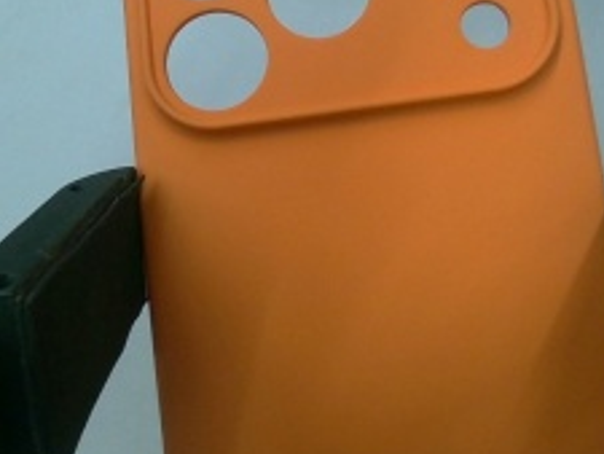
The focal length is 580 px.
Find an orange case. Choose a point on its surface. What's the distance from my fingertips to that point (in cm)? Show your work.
Where the fingertips would meet: pixel (358, 205), depth ≈ 11.4 cm
Orange case: pixel (393, 350), depth ≈ 8.3 cm
Ahead = object depth − fingertip depth = 8.3 − 11.4 = -3.1 cm
Right of the fingertips ≈ 0.2 cm
Down from the fingertips ≈ 1.9 cm
Distance = √(ahead² + right² + down²) = √((-3.1)² + 0.2² + 1.9²) = 3.6 cm
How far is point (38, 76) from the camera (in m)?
0.28
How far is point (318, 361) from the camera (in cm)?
8.4
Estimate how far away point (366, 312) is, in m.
0.08
